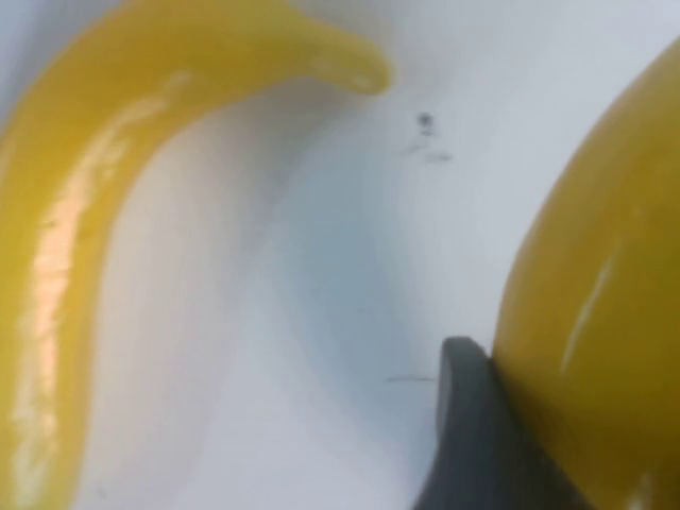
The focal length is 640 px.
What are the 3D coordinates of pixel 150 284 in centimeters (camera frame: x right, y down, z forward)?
(-6.1, 0.5, 20.9)

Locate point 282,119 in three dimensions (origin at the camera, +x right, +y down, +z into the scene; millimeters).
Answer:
(-17, -46, 198)

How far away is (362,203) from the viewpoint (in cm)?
20.1

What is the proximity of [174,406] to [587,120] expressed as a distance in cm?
15.9

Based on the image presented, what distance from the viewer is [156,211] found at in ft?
0.67

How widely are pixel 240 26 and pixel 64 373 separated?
0.376 feet

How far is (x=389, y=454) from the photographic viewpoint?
212 mm

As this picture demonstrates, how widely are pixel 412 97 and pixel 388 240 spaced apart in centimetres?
4.4

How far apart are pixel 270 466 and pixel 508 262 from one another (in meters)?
0.10

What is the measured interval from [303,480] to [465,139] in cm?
12.3

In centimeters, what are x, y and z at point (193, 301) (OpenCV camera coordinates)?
(-4.7, 1.1, 21.0)

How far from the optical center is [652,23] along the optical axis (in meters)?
0.19

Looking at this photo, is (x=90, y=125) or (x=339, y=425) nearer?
(x=90, y=125)

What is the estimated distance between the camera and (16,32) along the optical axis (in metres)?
0.20

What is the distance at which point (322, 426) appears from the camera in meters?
0.21

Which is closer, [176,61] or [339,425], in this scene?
[176,61]

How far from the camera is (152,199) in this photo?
20.4cm

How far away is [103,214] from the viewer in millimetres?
197

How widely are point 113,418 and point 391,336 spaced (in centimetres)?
9.7

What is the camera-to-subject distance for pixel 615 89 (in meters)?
0.19

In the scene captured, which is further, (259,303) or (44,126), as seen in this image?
(259,303)
